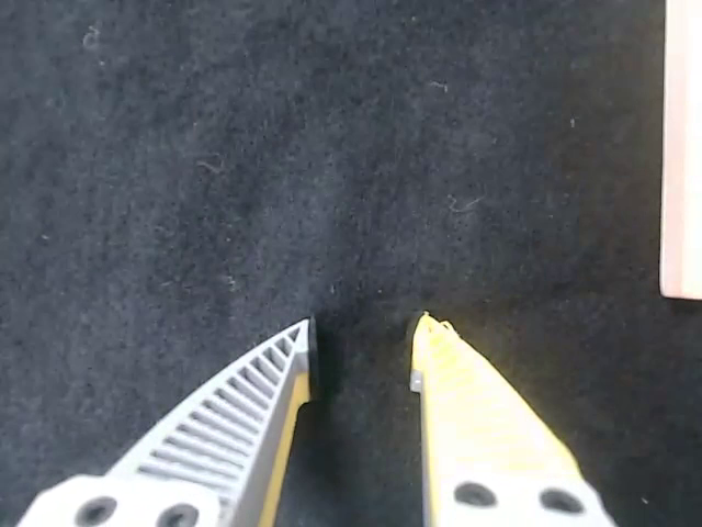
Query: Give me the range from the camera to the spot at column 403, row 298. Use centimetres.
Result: 12.4
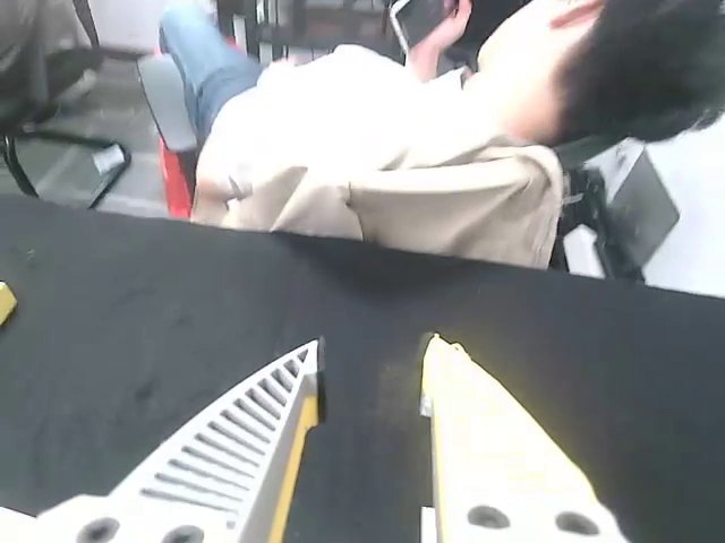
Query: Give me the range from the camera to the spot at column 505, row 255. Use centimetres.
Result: 66.6
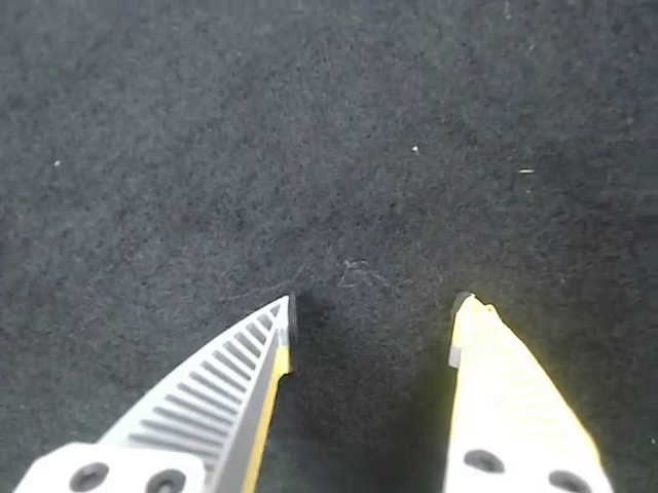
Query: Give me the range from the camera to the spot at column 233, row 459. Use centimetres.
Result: 8.1
